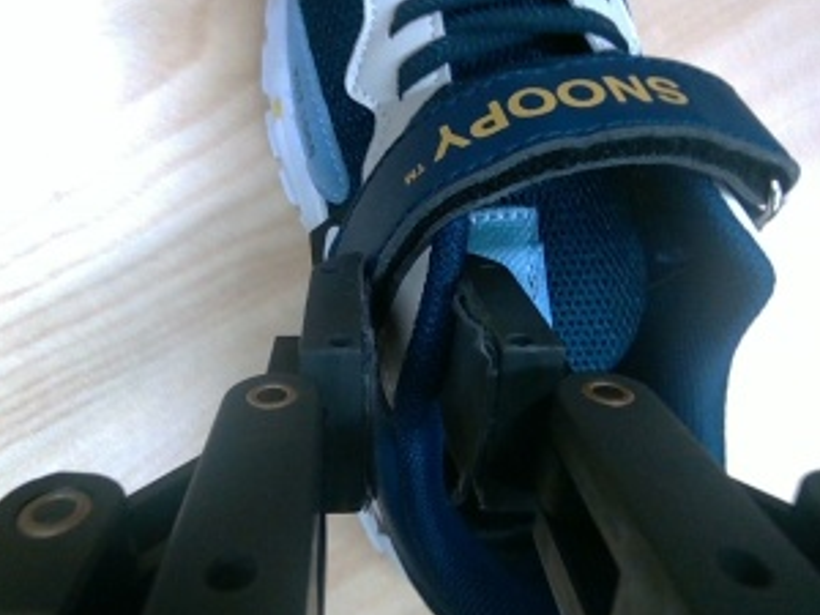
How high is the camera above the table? approx. 7.2 inches
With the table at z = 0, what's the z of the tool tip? approx. 3.0 inches
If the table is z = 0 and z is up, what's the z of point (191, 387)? approx. 0.0 inches
